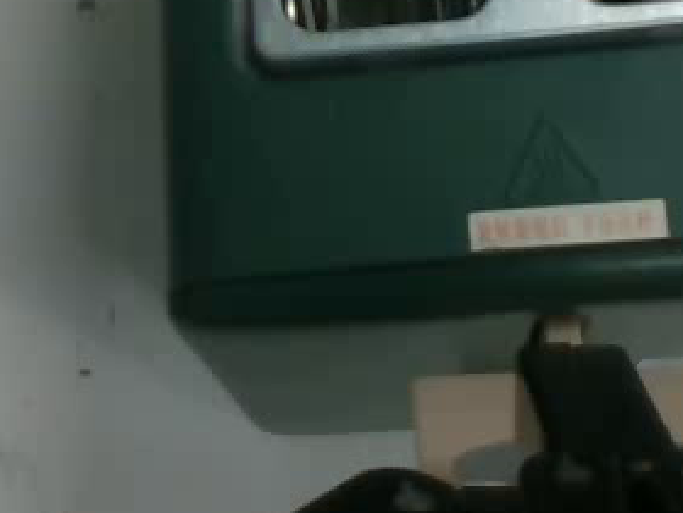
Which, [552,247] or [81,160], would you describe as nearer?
[552,247]

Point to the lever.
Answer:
[481, 423]

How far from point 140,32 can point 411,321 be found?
203 millimetres

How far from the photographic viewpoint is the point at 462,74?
235 millimetres

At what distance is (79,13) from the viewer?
0.41 m

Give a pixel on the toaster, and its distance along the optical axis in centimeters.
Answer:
(525,84), 23.3 centimeters

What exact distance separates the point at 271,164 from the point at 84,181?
17.9cm

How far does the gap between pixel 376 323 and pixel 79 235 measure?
182 mm

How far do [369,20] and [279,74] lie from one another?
9.7 cm

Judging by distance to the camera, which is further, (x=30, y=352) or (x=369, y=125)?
(x=30, y=352)

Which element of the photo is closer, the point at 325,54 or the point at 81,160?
the point at 325,54

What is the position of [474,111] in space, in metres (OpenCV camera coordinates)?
(0.021, -0.023, 0.233)

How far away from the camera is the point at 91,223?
0.40 metres

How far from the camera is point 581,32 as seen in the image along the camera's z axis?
234 mm

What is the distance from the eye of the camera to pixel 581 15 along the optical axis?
235 mm

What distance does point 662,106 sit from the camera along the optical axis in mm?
231

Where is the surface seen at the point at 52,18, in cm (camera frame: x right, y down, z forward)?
(-8.2, -6.8, 41.5)

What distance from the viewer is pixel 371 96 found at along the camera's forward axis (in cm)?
23.5

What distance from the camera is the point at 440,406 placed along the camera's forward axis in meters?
0.24
